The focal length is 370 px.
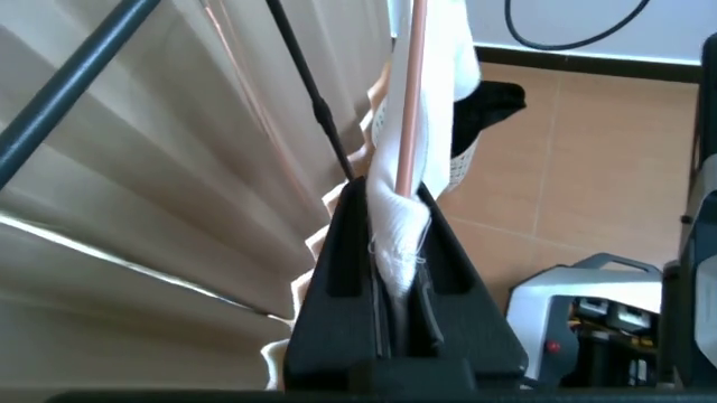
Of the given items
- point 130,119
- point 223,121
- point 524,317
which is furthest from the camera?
point 524,317

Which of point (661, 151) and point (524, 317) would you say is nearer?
point (524, 317)

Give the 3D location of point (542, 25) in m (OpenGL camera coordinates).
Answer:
(0.782, 0.738, -1.499)

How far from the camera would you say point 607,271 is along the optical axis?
99.3cm

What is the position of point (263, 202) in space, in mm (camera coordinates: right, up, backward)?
(-254, 1, -1017)

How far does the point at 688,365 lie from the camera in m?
0.384

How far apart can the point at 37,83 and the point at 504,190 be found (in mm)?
1389

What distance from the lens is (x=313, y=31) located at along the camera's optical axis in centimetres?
95.3

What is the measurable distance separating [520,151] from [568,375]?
862mm

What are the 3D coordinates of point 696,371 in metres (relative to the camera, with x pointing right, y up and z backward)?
(0.354, -0.175, -0.375)

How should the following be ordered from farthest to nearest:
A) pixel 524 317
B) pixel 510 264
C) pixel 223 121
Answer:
pixel 510 264 → pixel 524 317 → pixel 223 121

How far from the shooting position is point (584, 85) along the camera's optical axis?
5.043ft

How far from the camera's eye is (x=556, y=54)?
1.558 meters

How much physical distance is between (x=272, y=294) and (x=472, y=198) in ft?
2.756

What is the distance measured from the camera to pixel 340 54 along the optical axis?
112.0cm

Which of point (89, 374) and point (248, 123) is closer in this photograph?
point (89, 374)

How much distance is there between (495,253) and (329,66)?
87.6cm

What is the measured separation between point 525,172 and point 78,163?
1.413m

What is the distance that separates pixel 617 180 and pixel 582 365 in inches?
29.25

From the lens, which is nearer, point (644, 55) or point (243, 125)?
point (243, 125)

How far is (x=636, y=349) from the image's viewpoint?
855 mm

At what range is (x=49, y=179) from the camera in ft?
1.602

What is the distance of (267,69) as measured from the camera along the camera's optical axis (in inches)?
33.18
